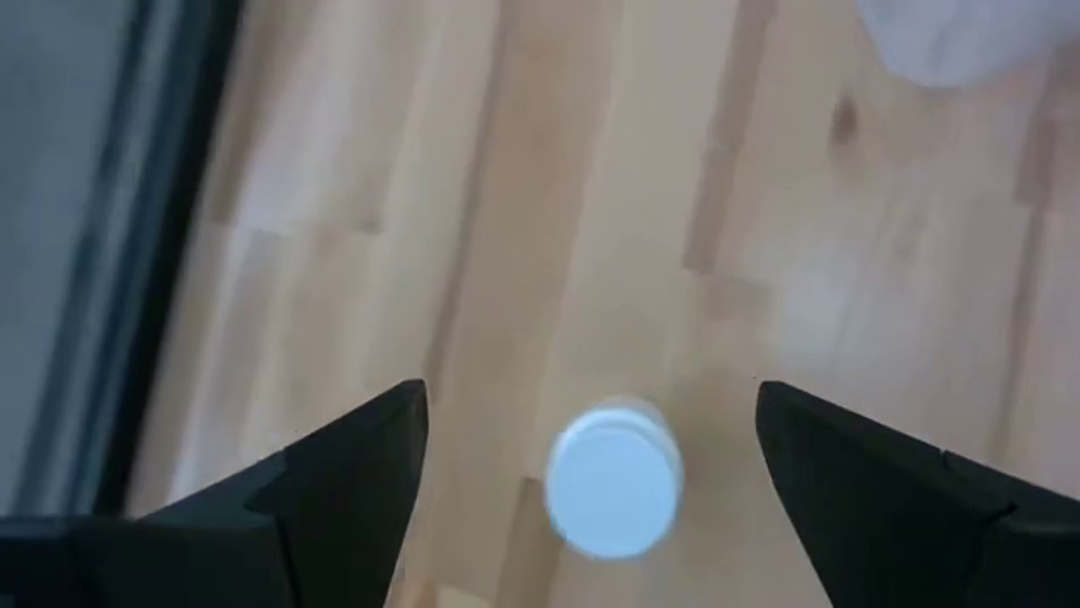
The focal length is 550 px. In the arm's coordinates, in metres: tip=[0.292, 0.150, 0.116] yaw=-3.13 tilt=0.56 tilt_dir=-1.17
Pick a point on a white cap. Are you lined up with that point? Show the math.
White cap: at (616, 463)
Going straight down, the gripper lands at: (641, 402)
Offset right in the picture ≈ -0.003 m
Offset up in the picture ≈ -0.018 m
Picture right, in the arm's axes = (cos(yaw), sin(yaw)) = (cos(-3.13), sin(-3.13)) = (-1.000, -0.012)
Picture up, in the arm's axes = (-sin(yaw), cos(yaw)) = (0.012, -1.000)
Move = offset right · picture right + offset up · picture up = -0.003 · (-1.000, -0.012) + (-0.018) · (0.012, -1.000) = (0.003, 0.018) m
New position = tip + move = (0.292, 0.150) + (0.003, 0.018) = (0.295, 0.168) m
Distance to move = √(0.003² + 0.018²) = 0.018 m
Lined up (within 0.02 m)? 0.018 < 0.02, so yes
